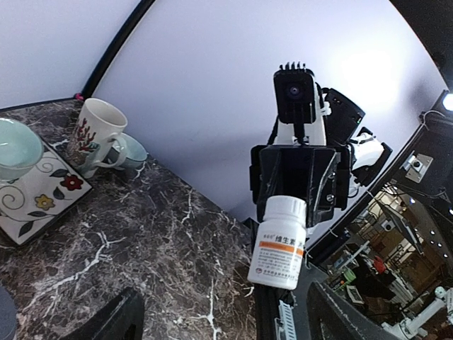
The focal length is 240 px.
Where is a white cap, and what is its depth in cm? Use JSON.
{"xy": [282, 207], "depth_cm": 14.9}
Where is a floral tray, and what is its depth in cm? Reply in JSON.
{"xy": [37, 198], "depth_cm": 30.4}
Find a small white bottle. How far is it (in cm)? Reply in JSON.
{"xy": [277, 256], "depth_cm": 13.6}
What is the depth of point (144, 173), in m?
0.61
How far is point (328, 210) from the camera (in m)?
0.20
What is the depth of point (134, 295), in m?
0.08
